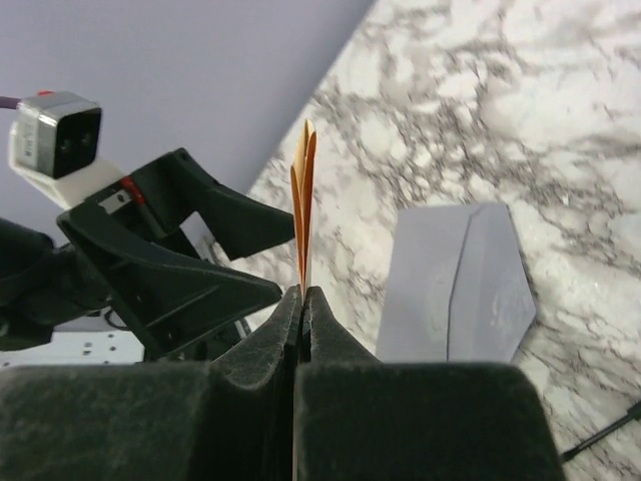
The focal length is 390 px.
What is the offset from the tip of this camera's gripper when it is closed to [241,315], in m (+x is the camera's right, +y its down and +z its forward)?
(-0.042, 0.022, 0.081)

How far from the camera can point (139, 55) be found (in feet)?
1.907

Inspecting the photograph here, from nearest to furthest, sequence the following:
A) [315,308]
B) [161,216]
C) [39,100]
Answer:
[315,308] < [39,100] < [161,216]

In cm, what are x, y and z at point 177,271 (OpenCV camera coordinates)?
(-8.0, 1.5, 21.4)

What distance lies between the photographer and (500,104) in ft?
1.419

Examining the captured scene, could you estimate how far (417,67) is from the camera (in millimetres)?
536

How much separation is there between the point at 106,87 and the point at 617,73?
645 millimetres

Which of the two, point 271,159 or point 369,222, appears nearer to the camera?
point 369,222

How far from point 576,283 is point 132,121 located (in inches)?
25.40

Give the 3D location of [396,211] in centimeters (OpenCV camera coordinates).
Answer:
(9.0, -3.9, 49.1)

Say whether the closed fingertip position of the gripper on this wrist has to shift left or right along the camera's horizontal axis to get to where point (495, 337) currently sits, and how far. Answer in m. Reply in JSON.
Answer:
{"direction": "right", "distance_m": 0.166}

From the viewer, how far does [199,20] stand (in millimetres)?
590

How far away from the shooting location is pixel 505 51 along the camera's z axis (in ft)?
1.470

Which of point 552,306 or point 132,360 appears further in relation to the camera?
point 132,360

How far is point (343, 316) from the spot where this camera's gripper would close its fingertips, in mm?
361

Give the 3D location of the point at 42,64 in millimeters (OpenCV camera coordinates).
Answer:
(-389, -247, 536)

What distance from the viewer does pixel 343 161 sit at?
587 mm

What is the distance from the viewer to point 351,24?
2.281ft

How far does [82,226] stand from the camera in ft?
0.658

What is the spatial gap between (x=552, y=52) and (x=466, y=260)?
237 millimetres

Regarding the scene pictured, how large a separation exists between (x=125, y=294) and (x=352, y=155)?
1.374 feet

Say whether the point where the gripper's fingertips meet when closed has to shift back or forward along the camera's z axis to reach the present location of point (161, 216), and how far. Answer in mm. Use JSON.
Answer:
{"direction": "forward", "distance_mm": 132}

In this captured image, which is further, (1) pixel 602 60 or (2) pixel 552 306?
(1) pixel 602 60

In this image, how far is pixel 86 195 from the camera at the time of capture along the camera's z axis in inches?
9.75

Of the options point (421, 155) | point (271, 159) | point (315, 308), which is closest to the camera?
point (315, 308)

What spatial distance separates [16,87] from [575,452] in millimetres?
764

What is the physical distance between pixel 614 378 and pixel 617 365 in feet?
0.034
